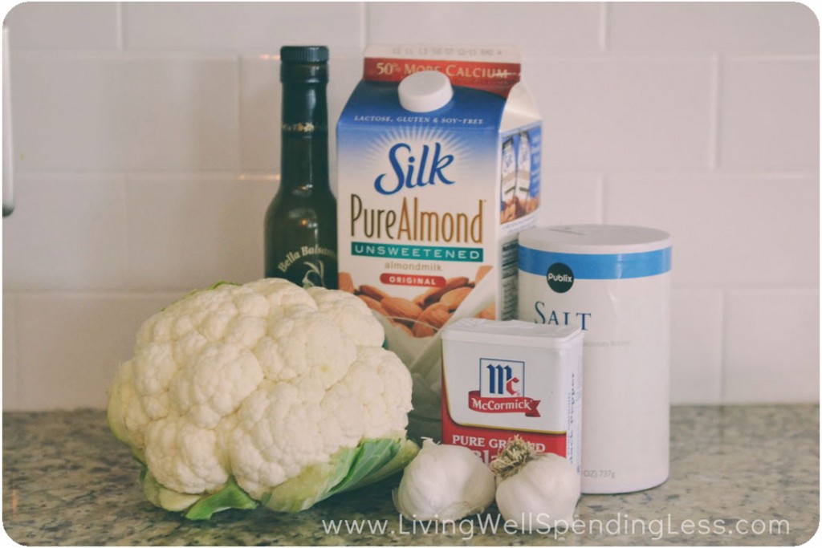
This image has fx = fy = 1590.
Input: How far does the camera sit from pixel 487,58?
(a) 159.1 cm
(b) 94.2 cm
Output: (b) 94.2 cm
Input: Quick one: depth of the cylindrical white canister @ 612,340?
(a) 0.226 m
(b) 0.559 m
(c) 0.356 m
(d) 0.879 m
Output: (d) 0.879 m
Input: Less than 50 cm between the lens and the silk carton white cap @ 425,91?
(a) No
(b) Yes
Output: (a) No
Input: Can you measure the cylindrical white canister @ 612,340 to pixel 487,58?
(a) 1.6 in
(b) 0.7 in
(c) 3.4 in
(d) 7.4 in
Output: (d) 7.4 in
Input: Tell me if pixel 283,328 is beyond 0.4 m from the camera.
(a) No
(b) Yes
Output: (b) Yes
